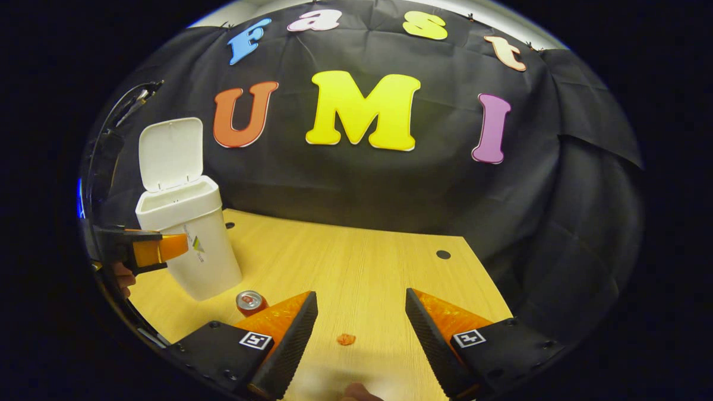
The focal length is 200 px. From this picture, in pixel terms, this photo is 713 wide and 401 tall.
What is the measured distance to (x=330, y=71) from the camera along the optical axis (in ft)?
1.674

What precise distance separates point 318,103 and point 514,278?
1.223m

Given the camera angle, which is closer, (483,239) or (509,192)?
(509,192)

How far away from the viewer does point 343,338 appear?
277 millimetres

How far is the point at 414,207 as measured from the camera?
659 mm

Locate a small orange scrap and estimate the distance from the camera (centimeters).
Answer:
[345,339], 27.4 centimeters

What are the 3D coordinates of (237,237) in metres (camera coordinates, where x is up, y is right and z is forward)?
(-0.142, -0.422, 0.567)

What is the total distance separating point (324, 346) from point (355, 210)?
1.686 ft

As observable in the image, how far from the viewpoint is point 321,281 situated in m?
0.432

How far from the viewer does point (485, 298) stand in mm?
360

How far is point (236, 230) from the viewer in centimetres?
60.8

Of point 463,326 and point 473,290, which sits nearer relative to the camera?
point 463,326

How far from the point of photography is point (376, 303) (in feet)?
1.237

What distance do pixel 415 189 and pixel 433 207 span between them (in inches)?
4.26

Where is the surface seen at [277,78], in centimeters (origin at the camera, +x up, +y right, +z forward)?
(51.7, -29.7, 52.4)

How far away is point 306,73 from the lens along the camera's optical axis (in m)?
0.518

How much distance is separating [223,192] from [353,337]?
0.805 m

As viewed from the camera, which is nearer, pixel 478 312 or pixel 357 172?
pixel 478 312
